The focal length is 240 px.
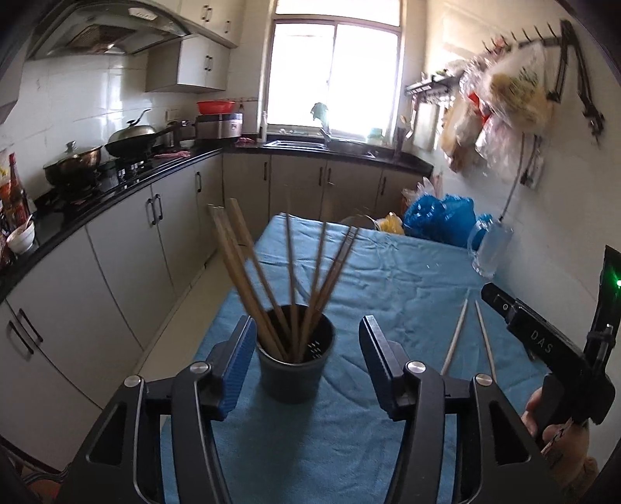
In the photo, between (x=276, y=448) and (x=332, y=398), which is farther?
(x=332, y=398)

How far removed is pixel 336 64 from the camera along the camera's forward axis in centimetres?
152.1

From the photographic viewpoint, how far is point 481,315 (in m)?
0.404

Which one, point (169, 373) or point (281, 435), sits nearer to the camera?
point (281, 435)

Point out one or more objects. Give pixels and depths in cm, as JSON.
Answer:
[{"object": "dark grey cup", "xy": [297, 368], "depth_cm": 19.7}, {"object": "blue cloth", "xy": [388, 279], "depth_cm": 48.1}]

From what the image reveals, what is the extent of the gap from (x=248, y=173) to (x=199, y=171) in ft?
1.253

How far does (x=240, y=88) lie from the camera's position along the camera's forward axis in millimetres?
1624

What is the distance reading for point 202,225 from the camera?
1394 mm

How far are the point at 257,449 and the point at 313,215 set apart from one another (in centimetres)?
154.0

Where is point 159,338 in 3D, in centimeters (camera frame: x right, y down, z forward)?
(-77.3, 41.0, 101.4)

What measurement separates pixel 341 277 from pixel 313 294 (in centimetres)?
23.8

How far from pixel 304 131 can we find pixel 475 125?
1.501 metres

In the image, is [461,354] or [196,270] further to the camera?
[196,270]

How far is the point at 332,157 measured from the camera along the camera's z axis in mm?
1409

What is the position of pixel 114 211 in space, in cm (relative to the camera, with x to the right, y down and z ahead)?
(-70.5, -17.5, 64.1)

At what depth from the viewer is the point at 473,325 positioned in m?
0.380

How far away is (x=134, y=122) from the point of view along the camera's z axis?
838 mm

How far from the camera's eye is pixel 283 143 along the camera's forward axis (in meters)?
1.608
